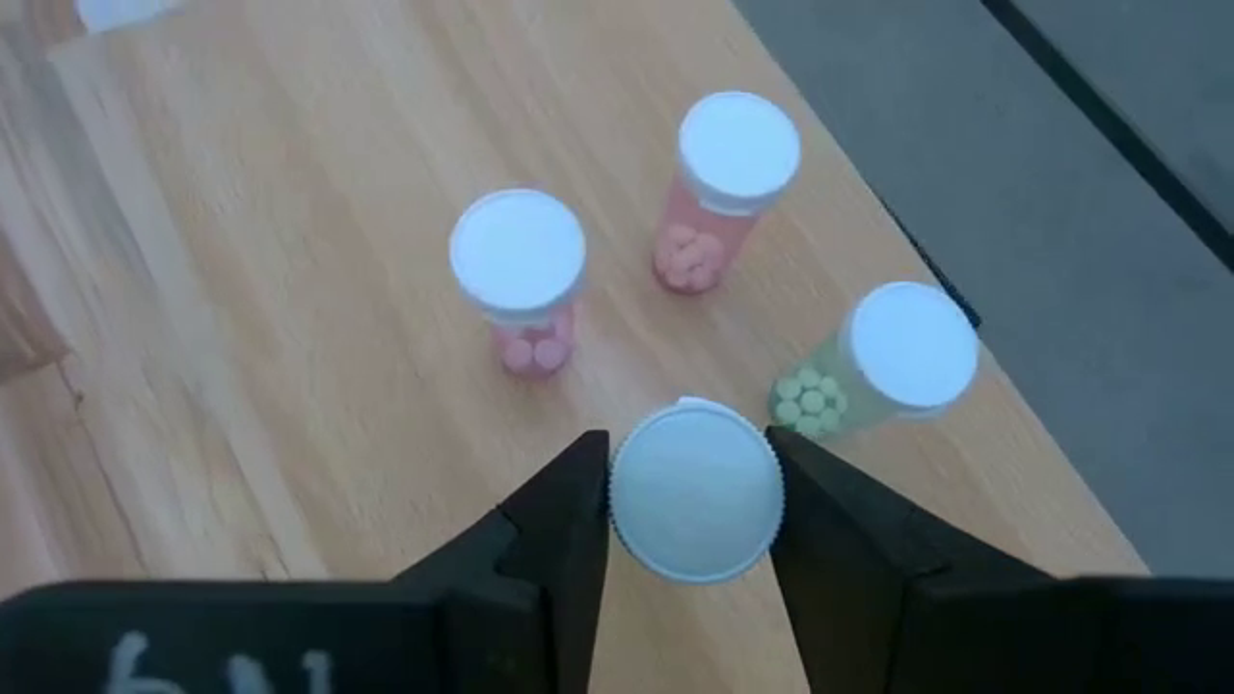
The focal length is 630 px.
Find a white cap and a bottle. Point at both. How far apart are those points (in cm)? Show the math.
White cap: pixel (697, 480), depth ≈ 8.6 cm
Bottle: pixel (739, 141), depth ≈ 13.4 cm
Offset across the image ≈ 6.4 cm
Depth offset = 13.4 − 8.6 = 4.8 cm
Distance = √(offset across the image² + depth offset²) = √(6.4² + 4.8²) = 8.0 cm
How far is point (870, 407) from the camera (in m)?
0.131
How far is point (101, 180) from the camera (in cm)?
33.9
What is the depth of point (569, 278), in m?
0.121
